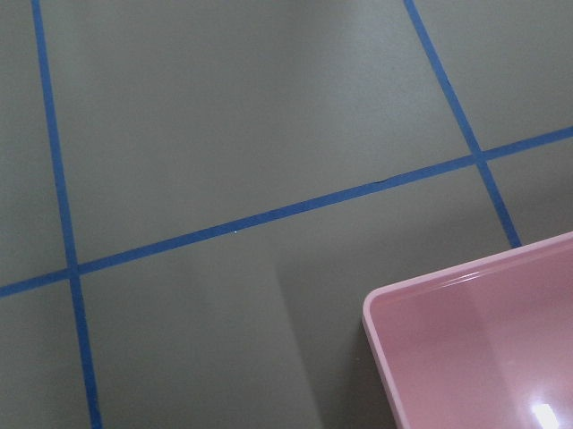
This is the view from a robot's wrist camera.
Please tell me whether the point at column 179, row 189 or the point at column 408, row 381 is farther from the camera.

The point at column 179, row 189 lies farther out.

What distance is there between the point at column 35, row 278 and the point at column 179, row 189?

Roughly 161 mm in a straight line.

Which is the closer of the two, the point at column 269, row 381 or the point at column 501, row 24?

The point at column 269, row 381 is nearer the lens.

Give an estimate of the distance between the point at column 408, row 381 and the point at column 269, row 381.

approx 120 mm

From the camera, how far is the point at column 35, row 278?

Close to 399 mm.

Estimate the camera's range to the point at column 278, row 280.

386 mm.

